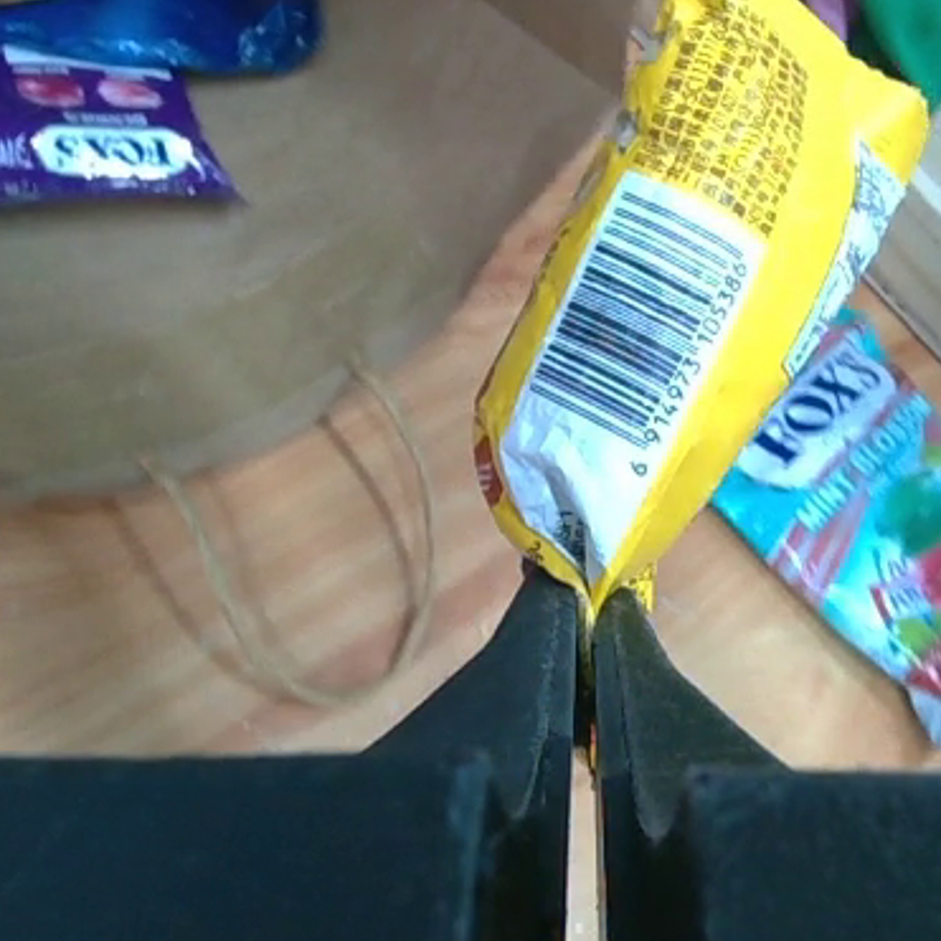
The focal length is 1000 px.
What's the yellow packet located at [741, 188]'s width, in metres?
0.039 metres

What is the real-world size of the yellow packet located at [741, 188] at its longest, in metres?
0.087 metres

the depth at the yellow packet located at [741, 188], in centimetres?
12.8 centimetres

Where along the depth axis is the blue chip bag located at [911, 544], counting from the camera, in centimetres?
38.8 centimetres

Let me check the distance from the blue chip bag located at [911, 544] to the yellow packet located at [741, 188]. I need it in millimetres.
288 millimetres

